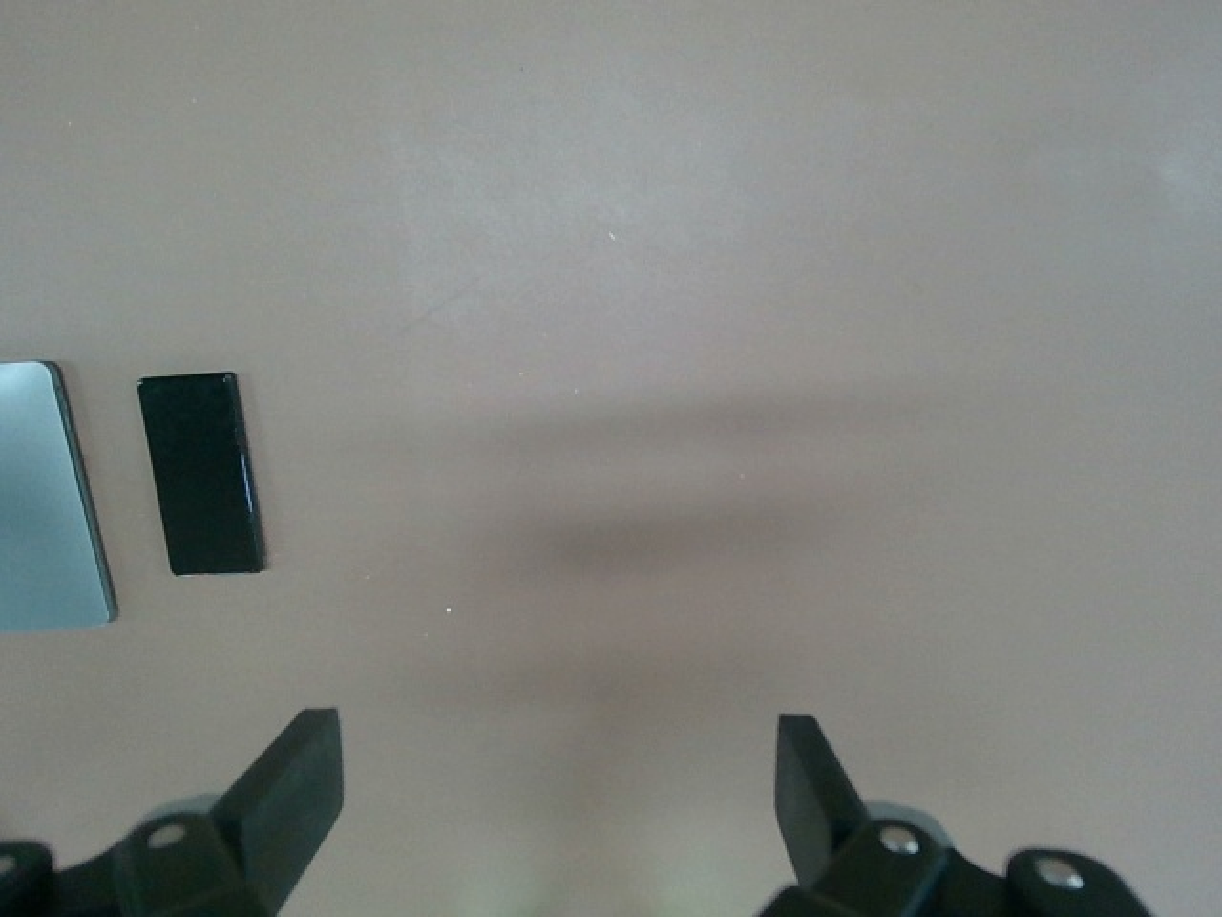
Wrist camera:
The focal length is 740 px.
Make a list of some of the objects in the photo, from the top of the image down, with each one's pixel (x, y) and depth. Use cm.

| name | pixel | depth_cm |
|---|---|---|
| black smartphone | [193, 423] | 55.4 |
| silver tablet | [52, 562] | 57.6 |

